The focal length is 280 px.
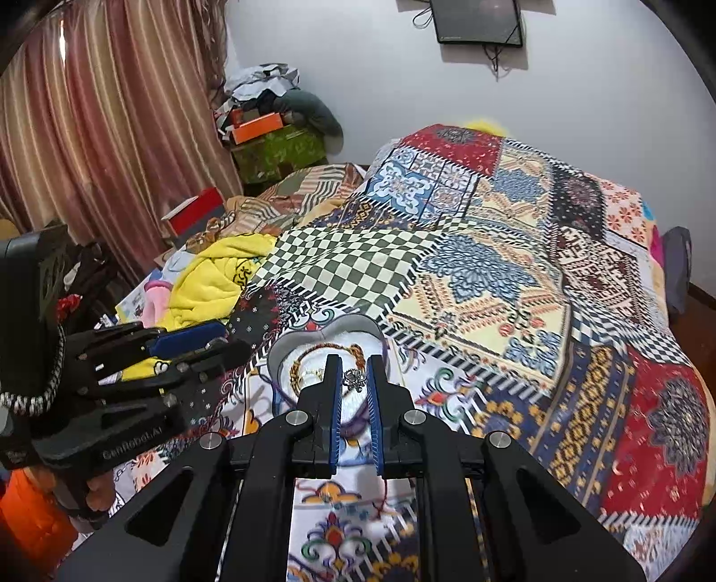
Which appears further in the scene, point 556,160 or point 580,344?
point 556,160

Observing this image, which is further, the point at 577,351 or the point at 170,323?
the point at 170,323

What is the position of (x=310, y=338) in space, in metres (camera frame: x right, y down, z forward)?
(-0.033, 0.037, 0.239)

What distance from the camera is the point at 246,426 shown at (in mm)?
211

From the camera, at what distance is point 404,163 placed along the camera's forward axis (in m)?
0.556

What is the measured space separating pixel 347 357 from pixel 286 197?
939mm

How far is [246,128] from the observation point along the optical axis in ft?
4.040

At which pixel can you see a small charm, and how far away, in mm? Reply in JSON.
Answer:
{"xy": [355, 380], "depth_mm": 208}

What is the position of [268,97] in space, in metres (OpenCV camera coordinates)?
(-0.443, -1.100, 1.194)

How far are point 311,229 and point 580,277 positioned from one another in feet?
1.515

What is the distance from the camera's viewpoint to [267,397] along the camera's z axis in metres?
0.229

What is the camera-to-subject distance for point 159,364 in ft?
1.275

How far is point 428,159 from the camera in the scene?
1.822ft

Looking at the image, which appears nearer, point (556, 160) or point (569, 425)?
point (569, 425)

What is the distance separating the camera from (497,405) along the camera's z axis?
18.7 centimetres

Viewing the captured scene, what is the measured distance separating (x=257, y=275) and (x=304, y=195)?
0.664 meters

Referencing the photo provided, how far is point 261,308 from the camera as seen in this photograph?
31.3 centimetres

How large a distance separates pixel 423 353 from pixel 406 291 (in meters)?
0.070
